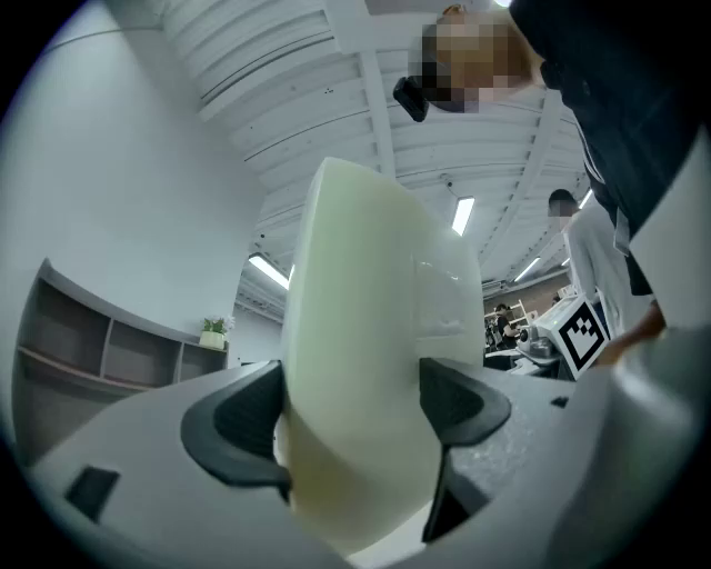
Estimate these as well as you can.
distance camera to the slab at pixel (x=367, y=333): 0.11 m
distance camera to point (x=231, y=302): 0.94 m
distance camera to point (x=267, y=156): 1.24 m
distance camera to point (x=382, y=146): 1.17 m
